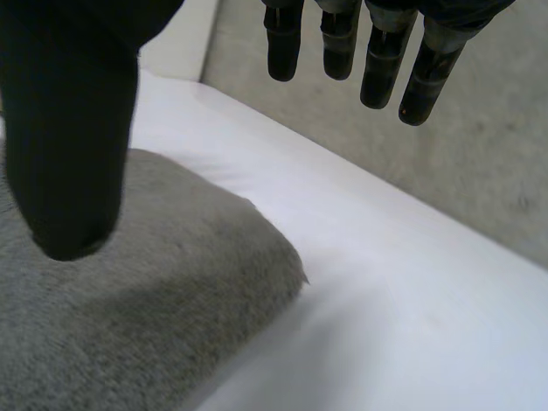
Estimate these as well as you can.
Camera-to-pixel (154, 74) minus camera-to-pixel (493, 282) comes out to 39.7 cm.
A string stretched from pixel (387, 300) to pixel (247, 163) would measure 26.0 cm.
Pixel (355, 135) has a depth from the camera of 68.3 cm.
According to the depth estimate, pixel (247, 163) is 47.1 cm from the camera.
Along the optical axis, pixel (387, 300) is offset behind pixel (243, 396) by 11.9 cm.
